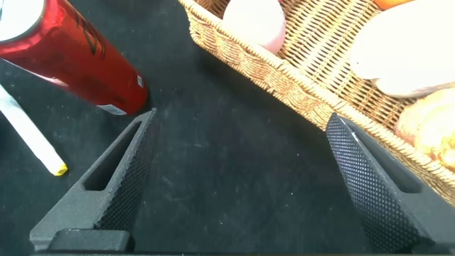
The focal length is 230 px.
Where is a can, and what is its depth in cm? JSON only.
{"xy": [71, 60], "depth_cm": 15.4}
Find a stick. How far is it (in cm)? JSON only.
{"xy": [28, 139], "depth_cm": 25.7}
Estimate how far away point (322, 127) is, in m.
0.238
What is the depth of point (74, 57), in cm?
15.5
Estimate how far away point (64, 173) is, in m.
0.255
